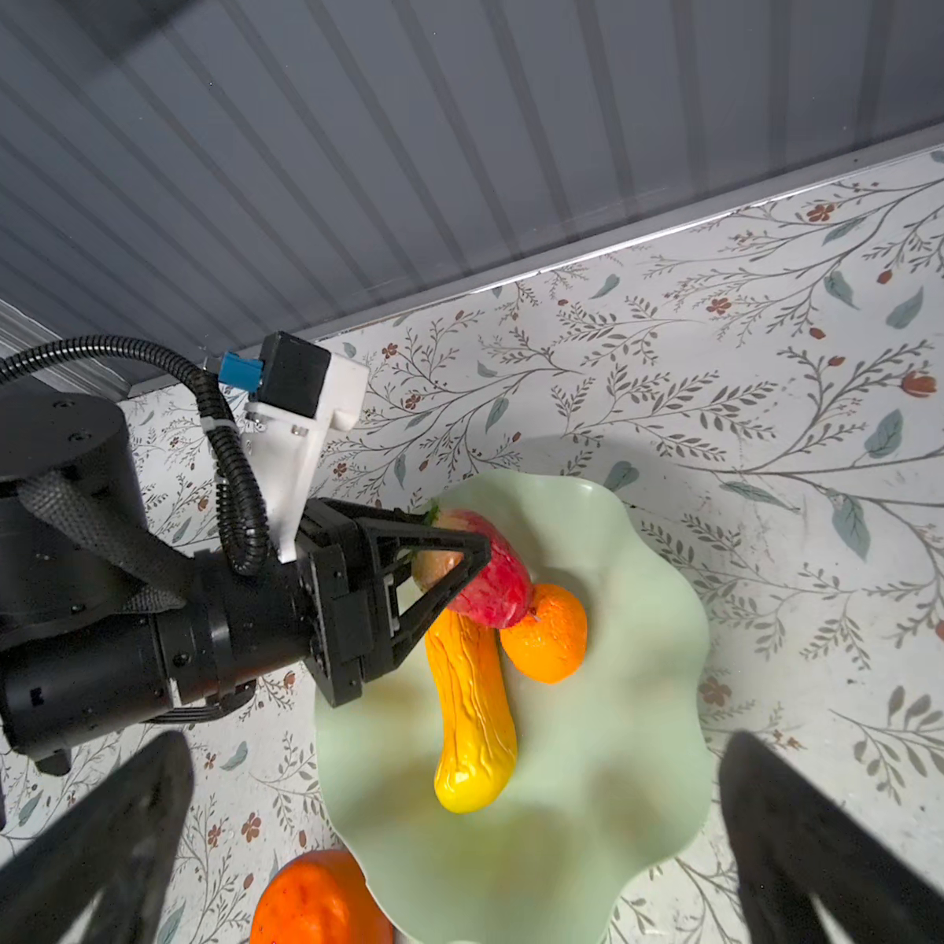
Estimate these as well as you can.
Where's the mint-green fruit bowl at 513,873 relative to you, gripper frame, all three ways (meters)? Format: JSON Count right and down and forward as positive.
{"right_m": 0.029, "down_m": 0.198, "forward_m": 0.084}

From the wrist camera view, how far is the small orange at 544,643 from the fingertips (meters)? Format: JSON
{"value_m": 0.218}

